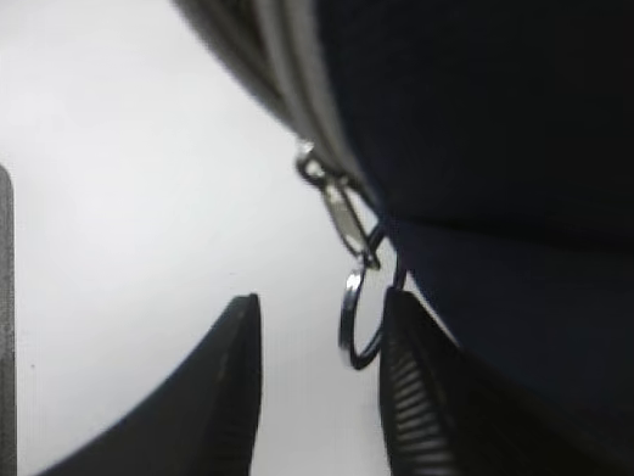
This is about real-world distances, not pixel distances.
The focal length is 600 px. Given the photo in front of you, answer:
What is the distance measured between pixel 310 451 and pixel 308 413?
0.01 metres

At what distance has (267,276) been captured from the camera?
217 mm

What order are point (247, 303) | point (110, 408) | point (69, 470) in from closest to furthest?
point (69, 470) < point (247, 303) < point (110, 408)

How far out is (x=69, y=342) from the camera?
0.23 metres

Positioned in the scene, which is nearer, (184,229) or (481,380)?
(481,380)

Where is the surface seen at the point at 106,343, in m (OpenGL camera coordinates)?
(-0.078, -0.039, -0.225)

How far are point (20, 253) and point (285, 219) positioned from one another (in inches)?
4.83

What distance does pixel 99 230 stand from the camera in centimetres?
25.6

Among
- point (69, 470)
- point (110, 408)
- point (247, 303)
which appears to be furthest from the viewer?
point (110, 408)

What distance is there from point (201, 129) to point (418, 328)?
0.632 feet

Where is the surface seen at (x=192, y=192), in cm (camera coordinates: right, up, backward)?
(-5.2, 1.9, -25.0)

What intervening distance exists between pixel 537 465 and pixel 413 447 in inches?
1.03

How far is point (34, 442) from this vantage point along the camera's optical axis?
0.21m

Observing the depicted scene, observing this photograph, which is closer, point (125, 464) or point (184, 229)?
point (125, 464)

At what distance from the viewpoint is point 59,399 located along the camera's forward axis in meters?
0.22

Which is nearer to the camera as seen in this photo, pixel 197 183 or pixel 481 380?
pixel 481 380

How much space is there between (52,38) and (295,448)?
288 mm

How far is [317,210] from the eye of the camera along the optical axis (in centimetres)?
22.4

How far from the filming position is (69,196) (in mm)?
273

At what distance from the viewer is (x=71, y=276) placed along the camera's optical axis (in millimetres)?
248

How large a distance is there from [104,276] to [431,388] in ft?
0.62

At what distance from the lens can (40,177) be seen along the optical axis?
0.941ft

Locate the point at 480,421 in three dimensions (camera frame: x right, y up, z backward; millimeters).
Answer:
(20, -23, -76)
